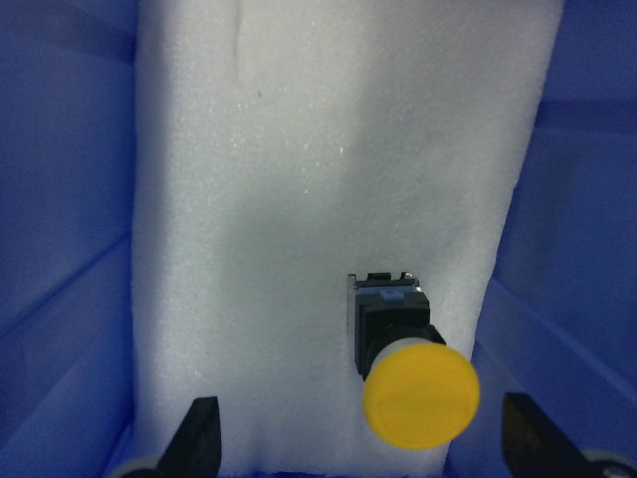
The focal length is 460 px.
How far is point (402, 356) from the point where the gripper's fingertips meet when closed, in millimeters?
30

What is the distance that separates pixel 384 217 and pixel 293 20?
3.57 inches

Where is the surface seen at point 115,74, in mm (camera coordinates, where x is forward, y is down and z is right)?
(172, -62, -77)

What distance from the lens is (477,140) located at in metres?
0.203

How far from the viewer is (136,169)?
19.5cm

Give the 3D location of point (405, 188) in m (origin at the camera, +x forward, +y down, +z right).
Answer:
(0.206, -0.023, 0.038)

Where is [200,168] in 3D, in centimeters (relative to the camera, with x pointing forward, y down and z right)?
(19.6, -3.1, -5.1)

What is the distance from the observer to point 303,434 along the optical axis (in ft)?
0.776

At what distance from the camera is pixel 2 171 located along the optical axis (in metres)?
0.112

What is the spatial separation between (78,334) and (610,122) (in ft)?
0.659

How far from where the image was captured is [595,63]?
0.557ft

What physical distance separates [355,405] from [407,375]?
101 millimetres

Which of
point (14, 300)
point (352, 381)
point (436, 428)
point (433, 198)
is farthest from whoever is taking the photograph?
point (352, 381)

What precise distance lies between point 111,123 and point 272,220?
0.242ft

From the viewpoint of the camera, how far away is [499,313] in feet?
0.695

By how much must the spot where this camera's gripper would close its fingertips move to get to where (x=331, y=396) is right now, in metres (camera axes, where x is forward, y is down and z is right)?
(0.072, 0.021, -0.007)

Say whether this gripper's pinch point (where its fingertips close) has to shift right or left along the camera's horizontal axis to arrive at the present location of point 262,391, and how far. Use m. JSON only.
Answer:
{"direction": "left", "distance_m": 0.041}

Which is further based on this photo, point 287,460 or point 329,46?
point 287,460

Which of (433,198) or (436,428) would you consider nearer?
(436,428)

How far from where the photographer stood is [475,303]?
22.5 centimetres

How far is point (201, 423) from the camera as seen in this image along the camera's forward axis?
128 millimetres

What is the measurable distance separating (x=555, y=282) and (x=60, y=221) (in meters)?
0.176

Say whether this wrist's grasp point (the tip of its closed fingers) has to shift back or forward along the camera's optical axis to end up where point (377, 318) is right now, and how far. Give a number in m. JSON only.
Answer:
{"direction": "forward", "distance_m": 0.019}

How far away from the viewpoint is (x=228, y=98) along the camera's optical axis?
0.190m

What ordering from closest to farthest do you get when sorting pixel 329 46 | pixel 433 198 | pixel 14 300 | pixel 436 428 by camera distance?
pixel 14 300, pixel 436 428, pixel 329 46, pixel 433 198

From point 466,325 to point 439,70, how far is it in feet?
0.395

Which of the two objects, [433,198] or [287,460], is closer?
[433,198]
